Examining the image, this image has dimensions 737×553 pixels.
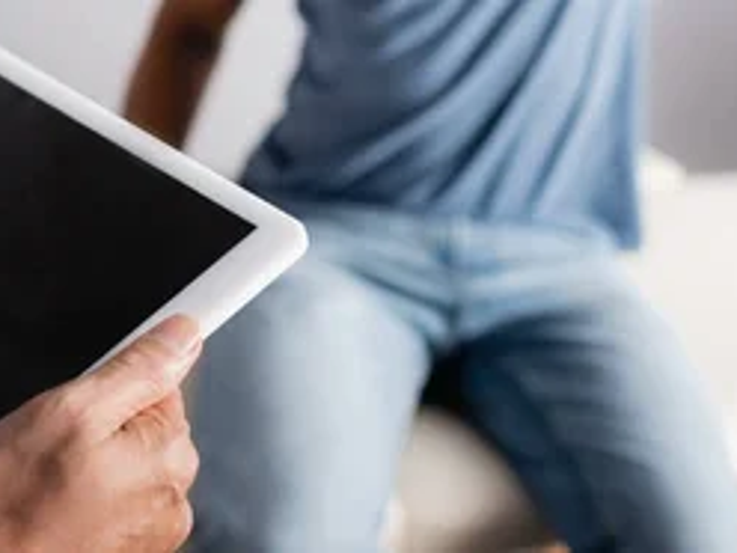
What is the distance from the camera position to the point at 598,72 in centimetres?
108

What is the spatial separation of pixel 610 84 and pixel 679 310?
0.22m

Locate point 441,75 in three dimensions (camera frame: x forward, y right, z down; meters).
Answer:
(1.04, 0.04, -0.12)

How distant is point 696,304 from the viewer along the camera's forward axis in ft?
4.12

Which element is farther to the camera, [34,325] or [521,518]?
[521,518]

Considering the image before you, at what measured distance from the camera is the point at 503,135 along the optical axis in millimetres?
1059

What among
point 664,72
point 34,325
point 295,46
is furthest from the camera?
point 664,72

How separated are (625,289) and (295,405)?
26 centimetres

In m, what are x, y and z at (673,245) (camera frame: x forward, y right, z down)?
(1.34, 0.23, -0.02)

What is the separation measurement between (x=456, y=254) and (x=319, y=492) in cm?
19

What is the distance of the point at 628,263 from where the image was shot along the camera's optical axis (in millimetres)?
1292

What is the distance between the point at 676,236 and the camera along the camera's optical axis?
1.35m

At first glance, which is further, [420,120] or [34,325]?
[420,120]

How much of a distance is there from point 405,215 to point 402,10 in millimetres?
122

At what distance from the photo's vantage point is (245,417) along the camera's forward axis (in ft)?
3.08

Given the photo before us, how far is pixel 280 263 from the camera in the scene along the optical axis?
2.30 ft

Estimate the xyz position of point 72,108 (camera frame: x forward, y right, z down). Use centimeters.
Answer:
(79, -13, -8)

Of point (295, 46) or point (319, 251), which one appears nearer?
point (319, 251)

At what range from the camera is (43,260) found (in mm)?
780

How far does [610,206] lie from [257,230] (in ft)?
1.54

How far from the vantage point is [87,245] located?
30.4 inches

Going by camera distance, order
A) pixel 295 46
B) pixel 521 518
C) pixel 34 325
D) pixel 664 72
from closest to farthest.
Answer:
pixel 34 325
pixel 521 518
pixel 295 46
pixel 664 72

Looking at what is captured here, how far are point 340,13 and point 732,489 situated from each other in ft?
1.15
